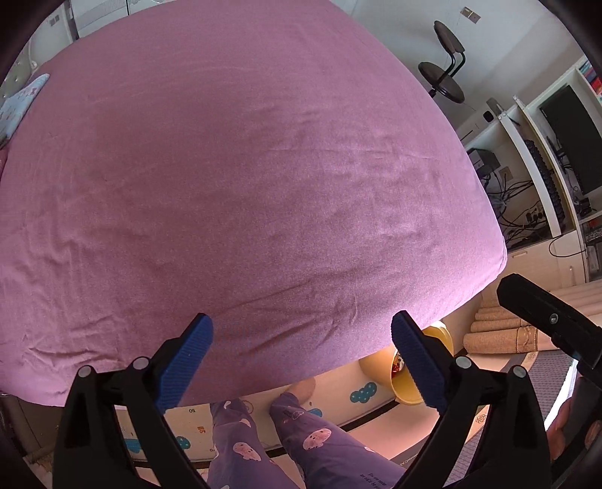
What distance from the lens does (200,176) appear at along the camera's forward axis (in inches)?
13.83

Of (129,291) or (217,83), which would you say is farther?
(217,83)

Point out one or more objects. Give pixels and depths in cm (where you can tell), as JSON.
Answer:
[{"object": "yellow trash bin", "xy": [409, 380]}, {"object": "black stool", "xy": [442, 74]}, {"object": "pink bed sheet", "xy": [244, 169], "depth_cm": 36.9}]

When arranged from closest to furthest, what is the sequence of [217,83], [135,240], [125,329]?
[125,329], [135,240], [217,83]

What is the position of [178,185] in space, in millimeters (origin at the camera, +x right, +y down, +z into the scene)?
(-206, -111, 340)

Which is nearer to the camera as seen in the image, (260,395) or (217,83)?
(217,83)

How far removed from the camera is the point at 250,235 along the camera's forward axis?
0.343m

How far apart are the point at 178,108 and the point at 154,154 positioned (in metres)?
0.130

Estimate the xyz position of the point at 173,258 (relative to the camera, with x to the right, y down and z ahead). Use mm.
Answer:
(-192, 11, 311)

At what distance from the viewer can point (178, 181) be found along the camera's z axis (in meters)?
0.342

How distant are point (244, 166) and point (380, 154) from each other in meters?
0.275

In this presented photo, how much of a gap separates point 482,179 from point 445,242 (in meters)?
1.323

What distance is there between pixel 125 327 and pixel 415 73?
249.2cm

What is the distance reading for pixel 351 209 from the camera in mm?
385

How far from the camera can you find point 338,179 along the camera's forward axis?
0.396m

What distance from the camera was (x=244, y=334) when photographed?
0.303 metres

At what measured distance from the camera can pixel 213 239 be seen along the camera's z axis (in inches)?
13.04

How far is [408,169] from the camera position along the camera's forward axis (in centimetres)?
43.6
